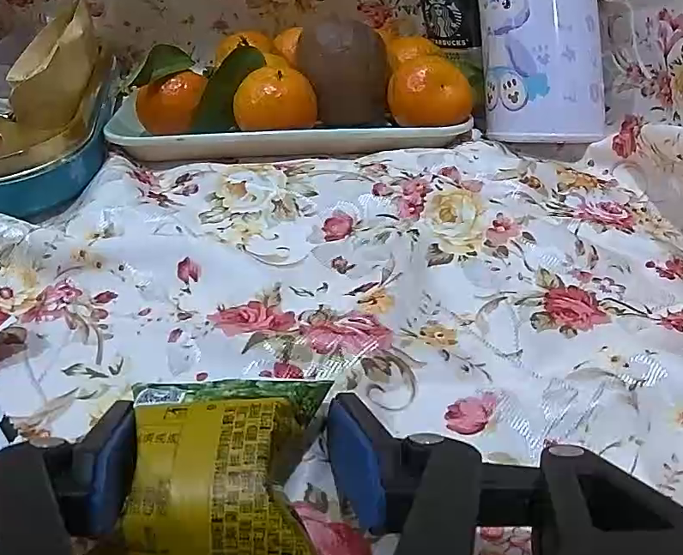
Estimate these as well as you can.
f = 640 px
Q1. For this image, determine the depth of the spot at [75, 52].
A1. The spot at [75, 52] sits about 12 inches away.

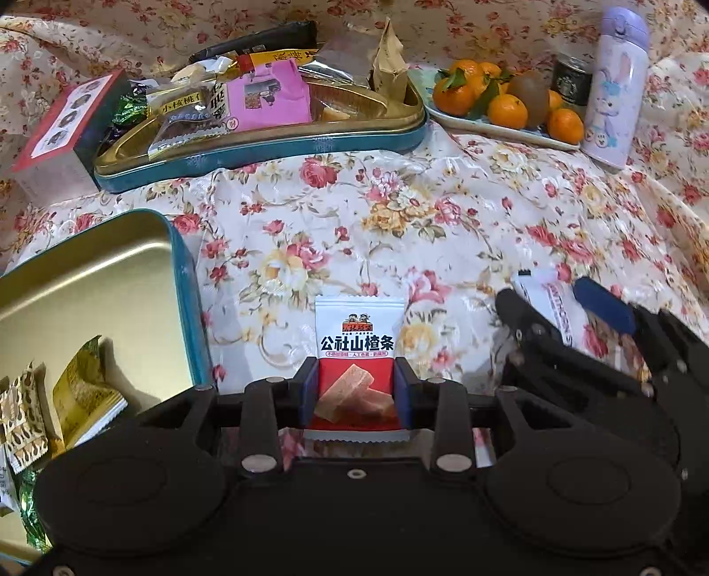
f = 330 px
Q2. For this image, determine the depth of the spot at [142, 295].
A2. The spot at [142, 295] sits about 7 inches away.

